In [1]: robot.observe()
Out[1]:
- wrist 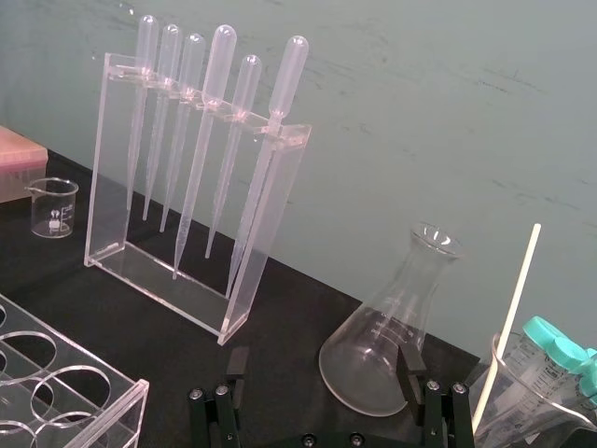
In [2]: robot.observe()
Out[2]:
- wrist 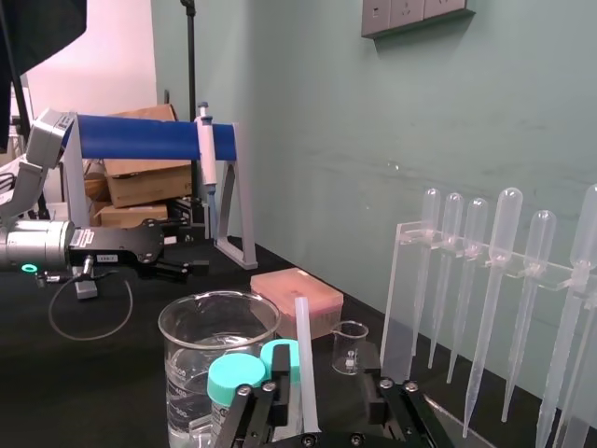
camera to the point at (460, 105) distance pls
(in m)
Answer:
It's about 0.701 m away.
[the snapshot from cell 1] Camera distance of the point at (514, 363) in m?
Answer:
It's about 0.259 m away.
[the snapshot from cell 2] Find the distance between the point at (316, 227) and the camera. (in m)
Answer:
Roughly 1.124 m.
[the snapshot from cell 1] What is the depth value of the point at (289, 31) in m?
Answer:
The camera is 0.616 m from the point at (289, 31).
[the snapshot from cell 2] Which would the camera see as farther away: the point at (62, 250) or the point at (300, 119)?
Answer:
The point at (300, 119) is further.
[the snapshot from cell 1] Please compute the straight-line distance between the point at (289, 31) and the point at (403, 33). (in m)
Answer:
Best guess: 0.189 m.
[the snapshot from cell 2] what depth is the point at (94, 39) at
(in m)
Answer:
Somewhere near 2.200 m.
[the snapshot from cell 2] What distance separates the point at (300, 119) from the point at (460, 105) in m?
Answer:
The distance is about 0.538 m.
